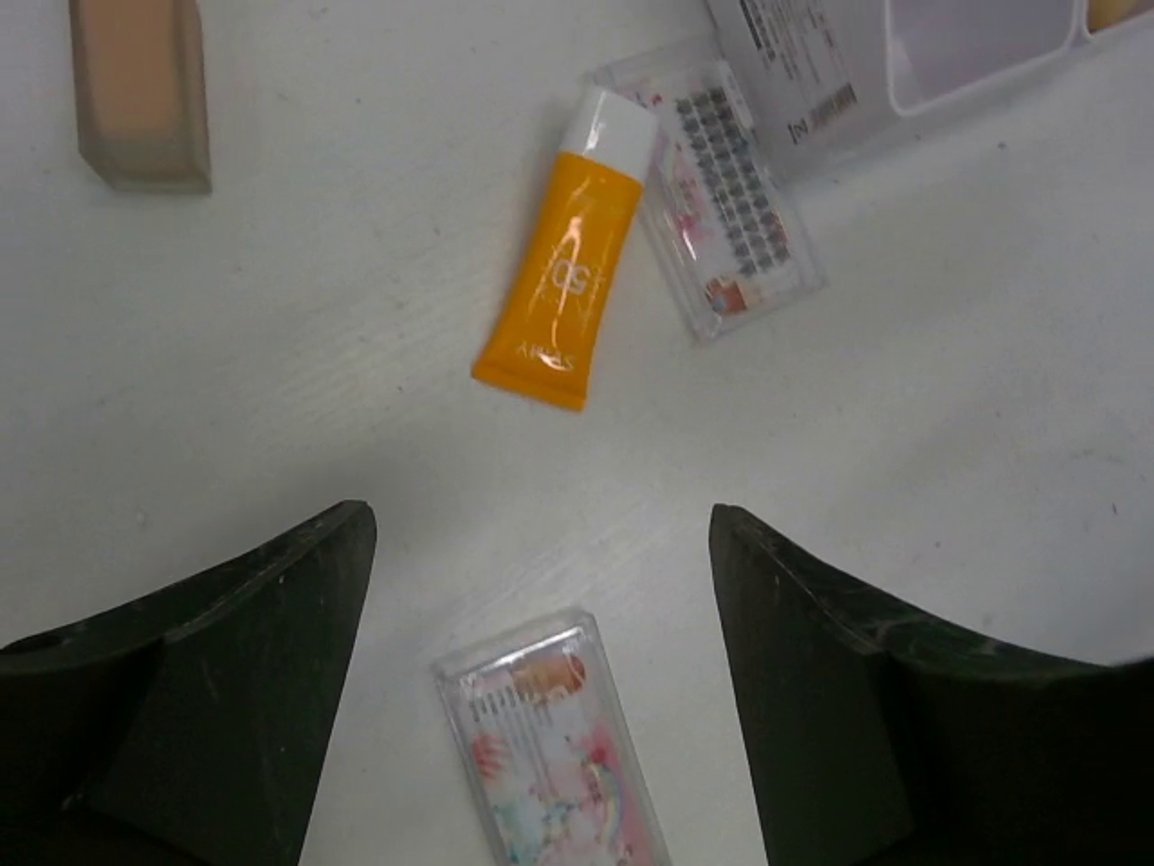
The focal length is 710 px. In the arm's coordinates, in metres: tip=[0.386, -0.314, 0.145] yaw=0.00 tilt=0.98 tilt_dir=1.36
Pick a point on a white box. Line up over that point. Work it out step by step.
White box: at (803, 64)
Spot straight below the gripper: (450, 503)
Offset right in the image: about 0.125 m
Offset up in the image: about 0.168 m
Image right, in the arm's axes = (cos(yaw), sin(yaw)) = (cos(0.00), sin(0.00)) = (1.000, 0.000)
Image up, in the arm's axes = (-sin(yaw), cos(yaw)) = (0.000, 1.000)
Move = offset right * image right + offset up * image up = 0.125 * (1.000, 0.000) + 0.168 * (0.000, 1.000) = (0.125, 0.168) m
Target = tip + move = (0.386, -0.314) + (0.125, 0.168) = (0.511, -0.146) m
Length of the move = sqrt(0.125^2 + 0.168^2) = 0.209 m
Lined up already (within 0.02 m)? 0.209 >= 0.02, so no
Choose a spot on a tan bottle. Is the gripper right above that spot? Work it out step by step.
Tan bottle: at (136, 91)
Spot straight below the gripper: (450, 503)
Offset right in the image: about -0.102 m
Offset up in the image: about 0.125 m
Image right, in the arm's axes = (cos(yaw), sin(yaw)) = (cos(0.00), sin(0.00)) = (1.000, 0.000)
Image up, in the arm's axes = (-sin(yaw), cos(yaw)) = (0.000, 1.000)
Move = offset right * image right + offset up * image up = -0.102 * (1.000, 0.000) + 0.125 * (0.000, 1.000) = (-0.102, 0.125) m
Target = tip + move = (0.386, -0.314) + (-0.102, 0.125) = (0.284, -0.189) m
Length of the move = sqrt((-0.102)^2 + 0.125^2) = 0.161 m
Lined up (within 0.02 m)? 0.161 >= 0.02, so no
